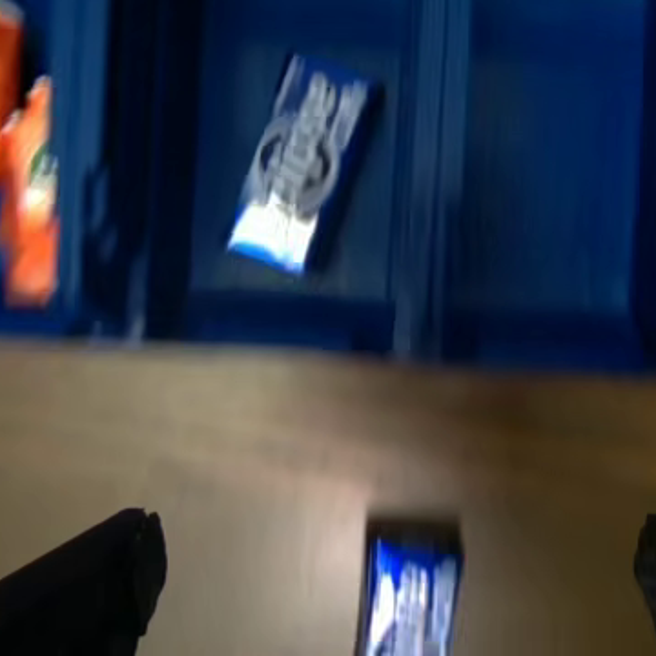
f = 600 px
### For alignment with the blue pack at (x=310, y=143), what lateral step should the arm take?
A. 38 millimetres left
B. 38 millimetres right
A

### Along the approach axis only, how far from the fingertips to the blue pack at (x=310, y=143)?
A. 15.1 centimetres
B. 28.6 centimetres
A

